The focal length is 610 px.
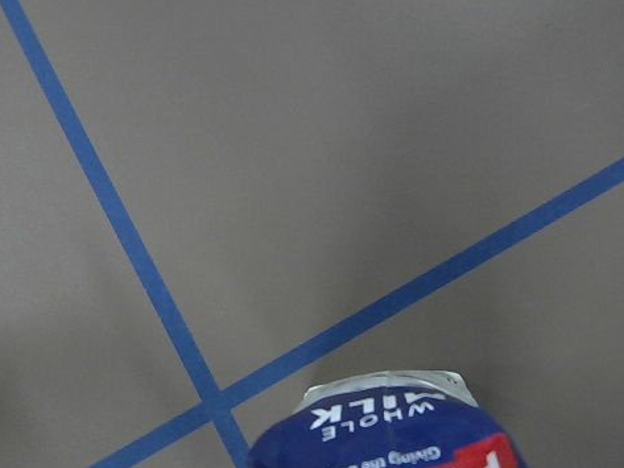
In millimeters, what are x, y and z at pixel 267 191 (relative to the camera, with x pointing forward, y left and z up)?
(312, 23, 21)

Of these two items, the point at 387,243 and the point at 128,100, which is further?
the point at 128,100

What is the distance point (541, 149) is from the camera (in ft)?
0.983

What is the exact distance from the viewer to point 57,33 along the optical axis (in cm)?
33.6

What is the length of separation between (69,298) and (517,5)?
10.76 inches

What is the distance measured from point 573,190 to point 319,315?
13.8cm

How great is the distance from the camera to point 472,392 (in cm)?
28.9

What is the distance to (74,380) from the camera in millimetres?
309

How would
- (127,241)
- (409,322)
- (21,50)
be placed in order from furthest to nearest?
(21,50), (127,241), (409,322)

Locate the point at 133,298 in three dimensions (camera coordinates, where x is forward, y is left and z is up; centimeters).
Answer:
(31.1, 8.9, -3.2)

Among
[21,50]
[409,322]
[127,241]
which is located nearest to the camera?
[409,322]

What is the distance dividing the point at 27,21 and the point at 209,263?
0.557 feet

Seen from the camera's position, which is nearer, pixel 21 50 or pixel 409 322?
pixel 409 322

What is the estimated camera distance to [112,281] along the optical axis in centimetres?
31.4

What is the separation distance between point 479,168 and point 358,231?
6.8 cm

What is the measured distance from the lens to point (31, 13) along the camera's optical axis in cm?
33.9

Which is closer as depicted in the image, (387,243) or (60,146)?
(387,243)

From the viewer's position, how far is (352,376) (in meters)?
0.295

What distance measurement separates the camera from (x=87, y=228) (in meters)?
0.319

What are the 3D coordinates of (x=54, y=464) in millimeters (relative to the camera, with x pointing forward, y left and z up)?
(305, 125, -112)

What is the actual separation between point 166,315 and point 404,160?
142mm

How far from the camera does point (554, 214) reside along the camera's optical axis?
294 mm

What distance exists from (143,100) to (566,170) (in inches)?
8.63
